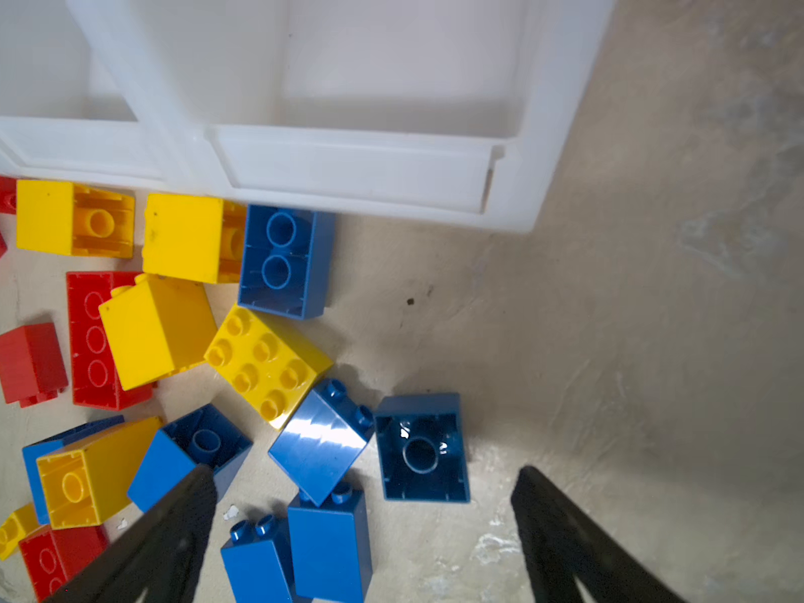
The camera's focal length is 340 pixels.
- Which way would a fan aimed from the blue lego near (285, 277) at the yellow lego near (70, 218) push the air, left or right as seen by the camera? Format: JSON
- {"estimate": "left"}
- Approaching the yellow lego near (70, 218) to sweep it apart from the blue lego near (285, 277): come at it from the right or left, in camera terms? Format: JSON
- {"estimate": "right"}
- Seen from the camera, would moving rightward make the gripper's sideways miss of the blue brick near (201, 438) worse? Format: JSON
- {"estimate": "yes"}
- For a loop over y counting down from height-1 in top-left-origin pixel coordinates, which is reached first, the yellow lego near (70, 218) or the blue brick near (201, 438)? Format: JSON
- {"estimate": "the blue brick"}
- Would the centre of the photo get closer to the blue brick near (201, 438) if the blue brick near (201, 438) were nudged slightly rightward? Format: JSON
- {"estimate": "yes"}
